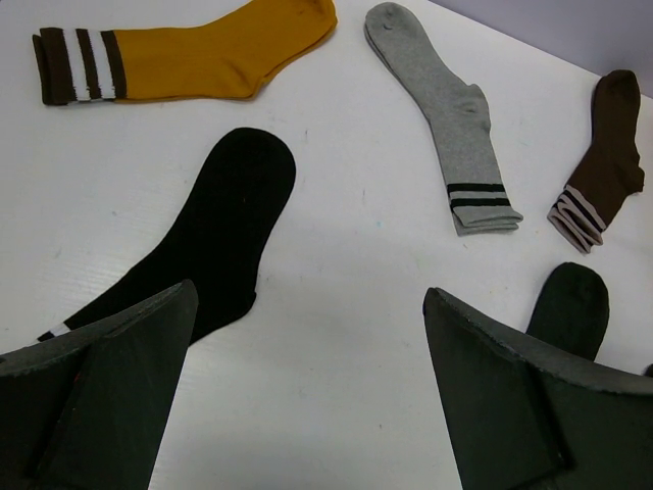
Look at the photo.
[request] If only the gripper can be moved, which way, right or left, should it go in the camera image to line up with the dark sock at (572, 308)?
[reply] right
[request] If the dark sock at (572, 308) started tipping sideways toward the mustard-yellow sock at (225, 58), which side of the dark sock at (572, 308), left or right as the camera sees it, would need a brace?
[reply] left
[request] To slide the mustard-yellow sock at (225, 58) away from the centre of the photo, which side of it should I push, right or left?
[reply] right
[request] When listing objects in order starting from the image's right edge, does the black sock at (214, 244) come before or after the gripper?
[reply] after
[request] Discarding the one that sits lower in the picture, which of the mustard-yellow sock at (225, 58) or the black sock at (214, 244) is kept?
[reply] the mustard-yellow sock
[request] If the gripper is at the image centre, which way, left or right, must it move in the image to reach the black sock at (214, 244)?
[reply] left
